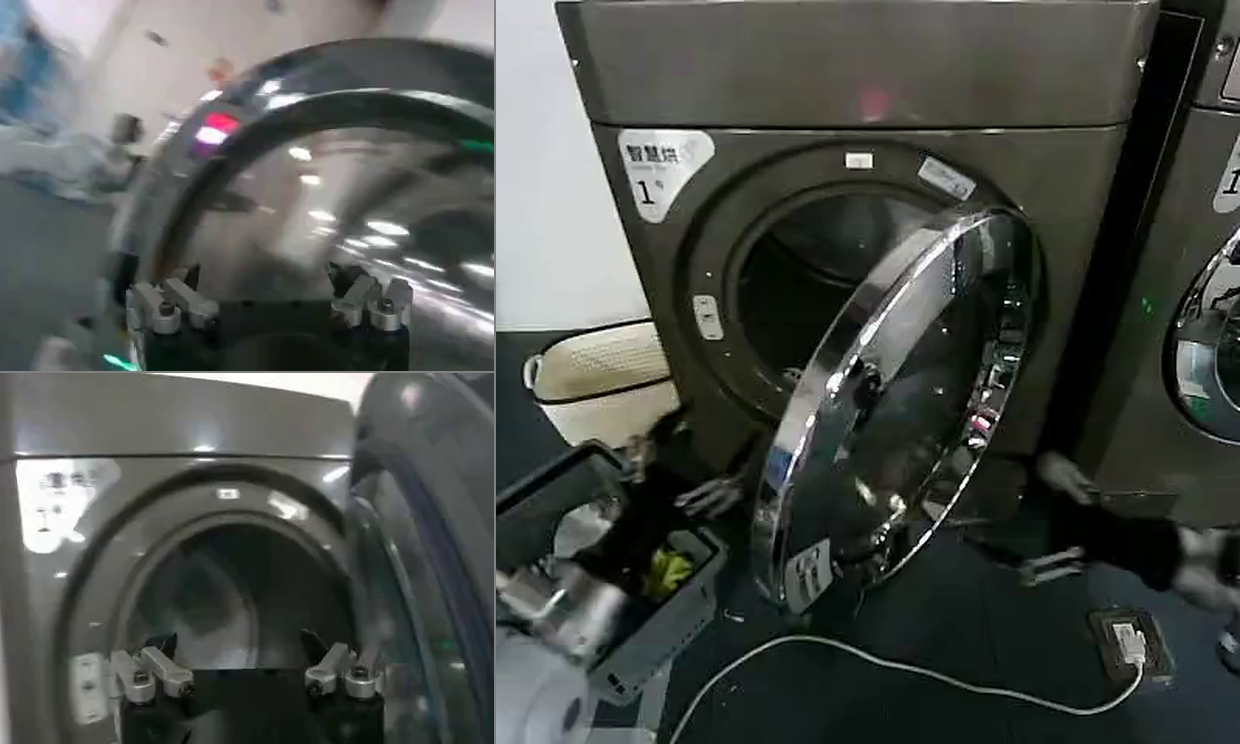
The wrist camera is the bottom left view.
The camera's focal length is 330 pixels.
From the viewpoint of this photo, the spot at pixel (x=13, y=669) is 37.8 centimeters away.
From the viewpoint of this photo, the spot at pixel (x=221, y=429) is 53.9 centimeters away.
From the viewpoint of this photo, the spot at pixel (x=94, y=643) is 41.4 centimeters away.
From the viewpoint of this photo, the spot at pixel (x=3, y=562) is 39.3 centimeters away.
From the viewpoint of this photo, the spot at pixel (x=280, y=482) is 57.2 centimeters away.
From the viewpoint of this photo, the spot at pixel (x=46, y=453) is 42.0 centimeters away.
